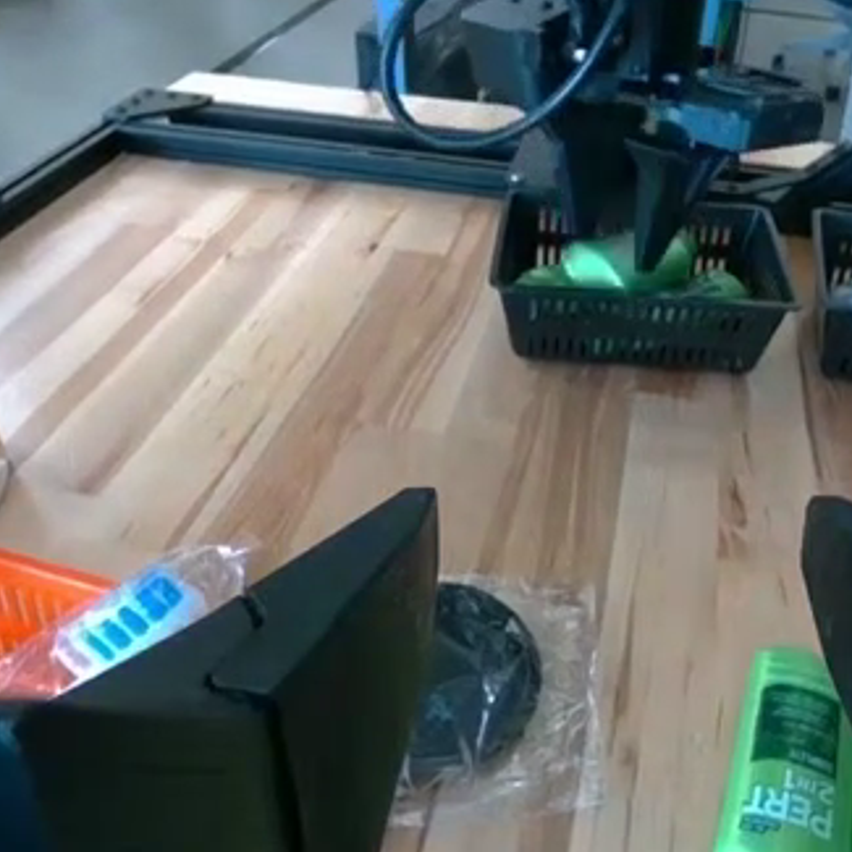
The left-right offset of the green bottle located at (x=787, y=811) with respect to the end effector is 6.2 centimetres right.
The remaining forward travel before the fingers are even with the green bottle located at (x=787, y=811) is 10.0 centimetres.
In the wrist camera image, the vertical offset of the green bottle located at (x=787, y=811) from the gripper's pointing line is 14.8 centimetres down.
